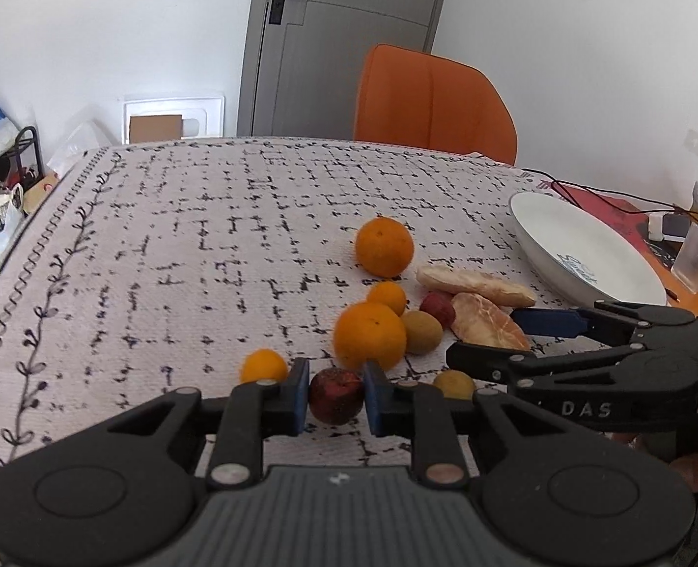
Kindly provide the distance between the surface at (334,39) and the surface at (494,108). Straight line: 37.9 inches.
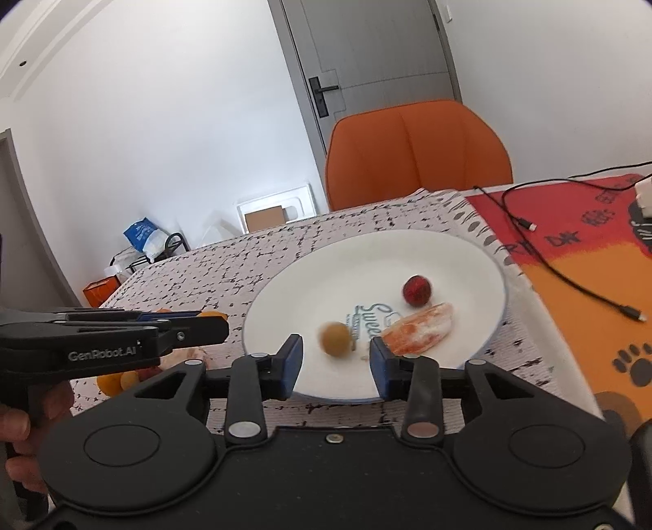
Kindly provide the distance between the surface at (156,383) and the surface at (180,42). Straight line: 79.7 inches.
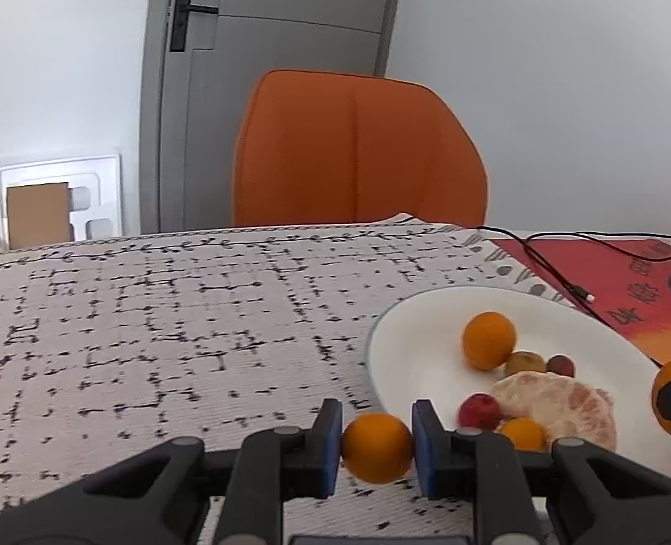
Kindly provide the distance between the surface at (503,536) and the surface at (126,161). Straight line: 65.4 inches.
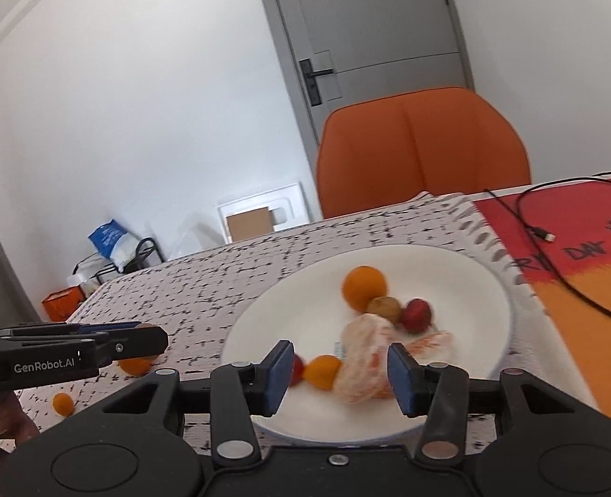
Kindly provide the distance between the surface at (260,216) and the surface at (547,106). Straight line: 55.0 inches.
